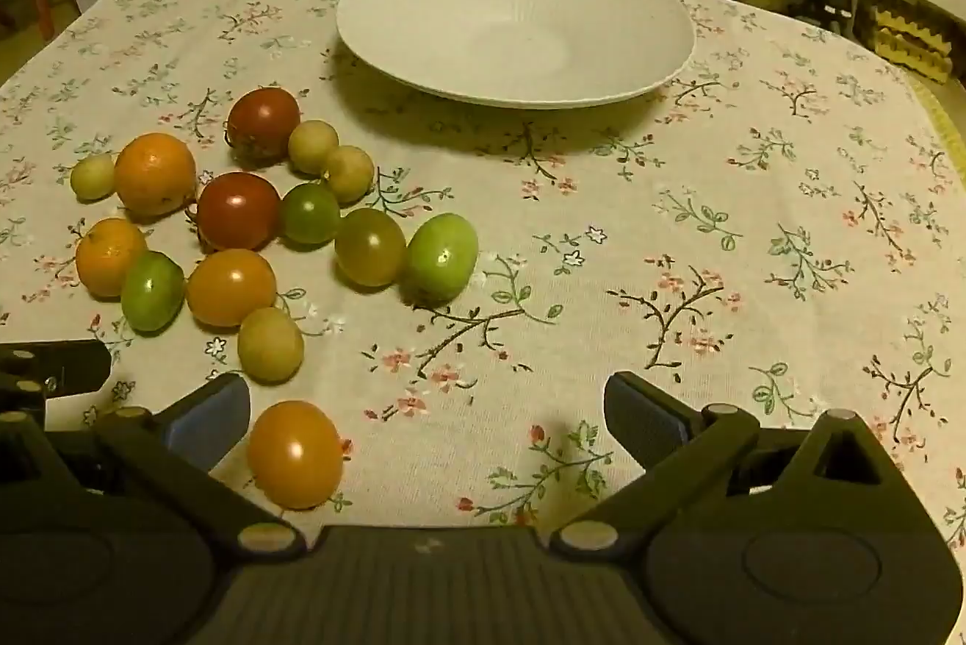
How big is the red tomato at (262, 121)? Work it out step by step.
Physical span: about 3.9 cm
Edges: (247, 158), (277, 87)
Span in pixels = sqrt((277 - 247)^2 + (158 - 87)^2) = 77 px
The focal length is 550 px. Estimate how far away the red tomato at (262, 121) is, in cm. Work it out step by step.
Distance = focal length * physical span / span in pixels = 550 * 3.9 / 77 = 27.9 cm
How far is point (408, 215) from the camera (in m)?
0.240
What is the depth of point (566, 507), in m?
0.157
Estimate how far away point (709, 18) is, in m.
0.346
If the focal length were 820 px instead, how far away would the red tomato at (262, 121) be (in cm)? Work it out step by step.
Distance = focal length * physical span / span in pixels = 820 * 3.9 / 77 = 41.5 cm
